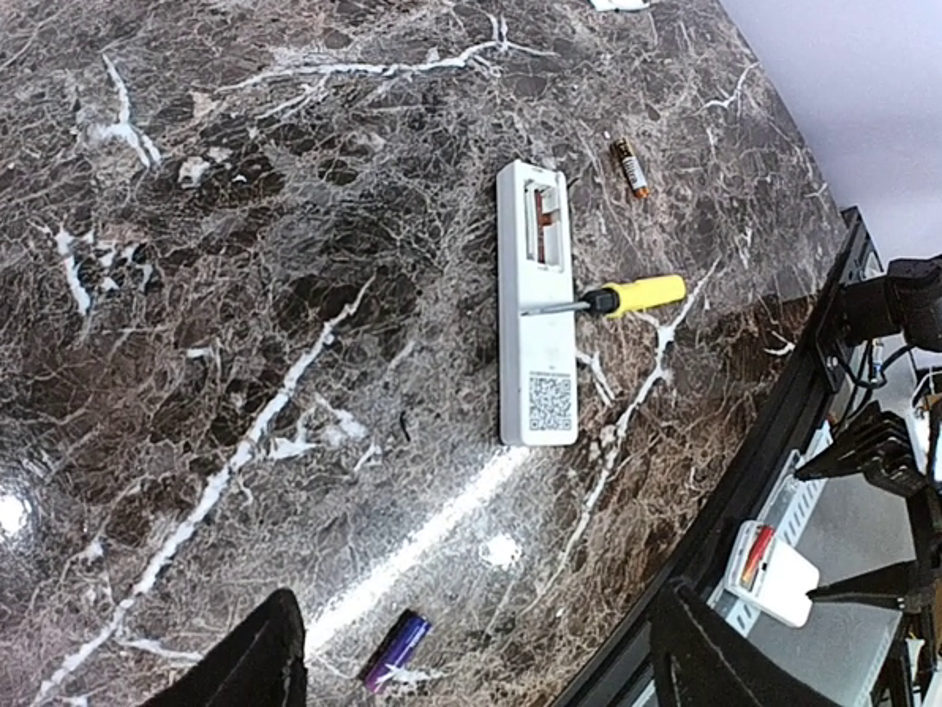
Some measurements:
### Relative to the gripper, how far over to the left or right is the dark battery seen at (631, 166) (centimeters)? Answer in JSON. Positive means right.
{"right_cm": 10.7}

### how do i move the hand so it points straight at the purple battery seen at (394, 647), left/right and up/down
Report lengths in centimeters. Answer in JSON. Use signs: + is right and down.
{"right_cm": -3.6, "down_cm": 13.1}

### What's the horizontal offset of the yellow-handled screwdriver seen at (639, 294) from the tool tip in this view (centimeters)? Answer in JSON. Count right as positive.
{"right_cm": 9.5}

### In the eye-in-hand camera, how far vertically is the dark battery seen at (631, 166) from the gripper's approach line (centimeters)? Answer in JSON. Use signs: + is down.
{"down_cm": -4.7}

### Does the TCP fall short of the yellow-handled screwdriver seen at (639, 294) after 10 cm along its heading? Answer in JSON.
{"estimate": true}

### how far in front of the tool tip is the purple battery seen at (394, 647), along the approach
Report lengths in centimeters. Answer in JSON.
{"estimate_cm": 7.5}

